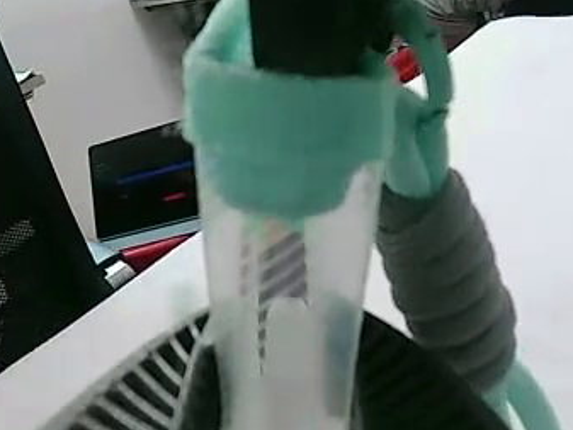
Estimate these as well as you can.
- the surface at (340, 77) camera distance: 8.6 cm
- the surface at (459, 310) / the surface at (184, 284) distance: 37.3 cm
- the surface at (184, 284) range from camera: 48.0 cm
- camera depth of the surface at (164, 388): 10.2 cm
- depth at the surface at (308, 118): 8.7 cm
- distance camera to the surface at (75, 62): 254.0 cm
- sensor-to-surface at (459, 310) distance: 11.9 cm
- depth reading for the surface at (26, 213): 72.3 cm
